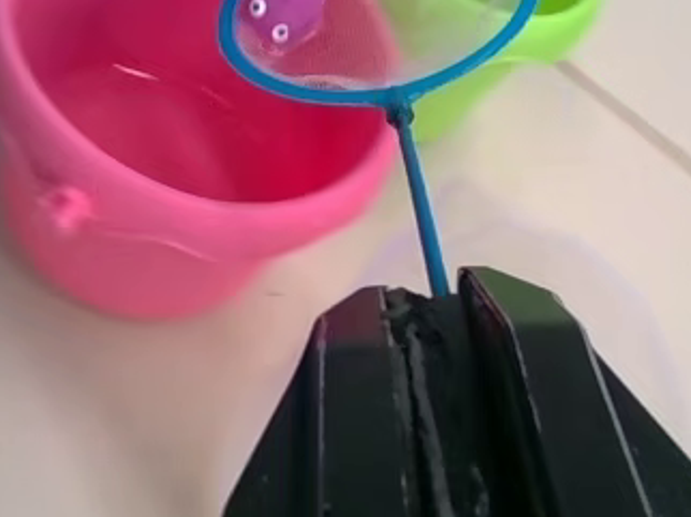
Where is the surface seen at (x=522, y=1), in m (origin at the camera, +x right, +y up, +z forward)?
(0.042, 0.061, 0.196)

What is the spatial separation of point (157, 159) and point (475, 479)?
22.7cm

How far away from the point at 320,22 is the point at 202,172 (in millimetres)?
90

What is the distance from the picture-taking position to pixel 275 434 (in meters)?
0.067

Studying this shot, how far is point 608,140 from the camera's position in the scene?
1.334 feet

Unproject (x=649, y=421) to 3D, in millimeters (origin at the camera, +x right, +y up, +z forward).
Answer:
(24, -13, 66)

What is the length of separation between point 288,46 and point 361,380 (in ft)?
0.481

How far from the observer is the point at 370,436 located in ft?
0.206

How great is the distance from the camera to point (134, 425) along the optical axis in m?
0.257

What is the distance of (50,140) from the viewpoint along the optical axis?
7.41 inches

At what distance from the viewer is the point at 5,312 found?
25.5cm

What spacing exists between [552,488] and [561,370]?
0.012 meters

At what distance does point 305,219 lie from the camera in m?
0.212

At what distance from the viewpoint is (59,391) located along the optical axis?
0.252 meters

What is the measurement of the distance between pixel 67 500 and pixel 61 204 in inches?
3.74

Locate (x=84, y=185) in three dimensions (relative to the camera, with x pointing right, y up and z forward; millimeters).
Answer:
(-59, 16, 191)

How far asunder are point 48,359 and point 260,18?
124 millimetres

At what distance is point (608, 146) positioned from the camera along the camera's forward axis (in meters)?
0.404
